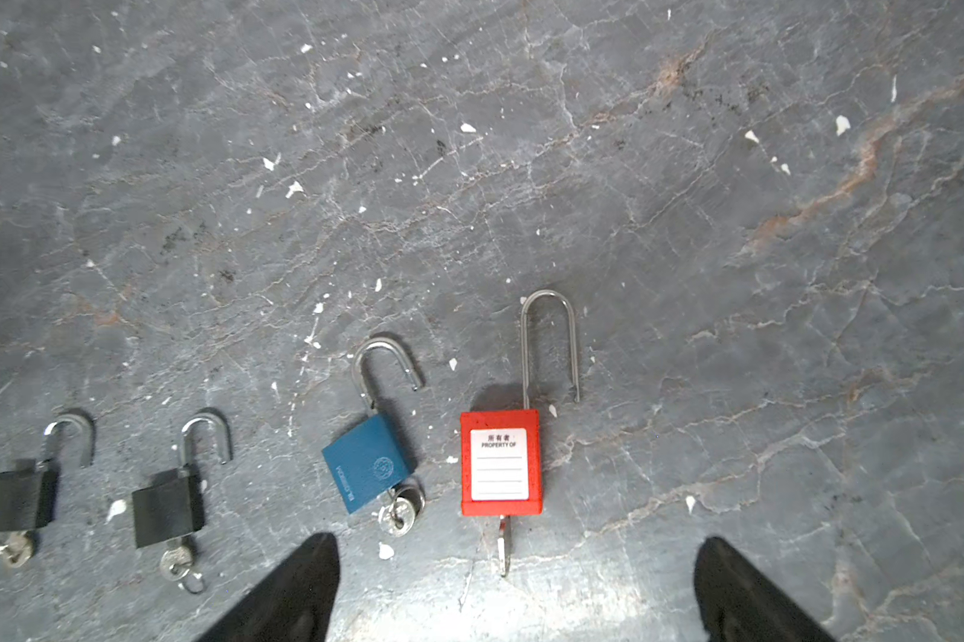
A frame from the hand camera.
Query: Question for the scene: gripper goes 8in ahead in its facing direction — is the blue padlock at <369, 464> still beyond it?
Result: Nope
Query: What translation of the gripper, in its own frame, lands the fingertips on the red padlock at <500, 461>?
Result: Left: 0.3in, then down: 2.2in, then forward: 3.3in
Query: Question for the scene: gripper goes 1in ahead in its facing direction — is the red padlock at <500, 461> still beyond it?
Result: Yep
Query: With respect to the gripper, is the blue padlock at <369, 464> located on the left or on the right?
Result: left
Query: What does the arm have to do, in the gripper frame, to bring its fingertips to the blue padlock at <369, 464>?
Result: Left: 2.9in, then down: 2.6in, then forward: 3.7in
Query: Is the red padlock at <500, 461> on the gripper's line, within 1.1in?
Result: Nope
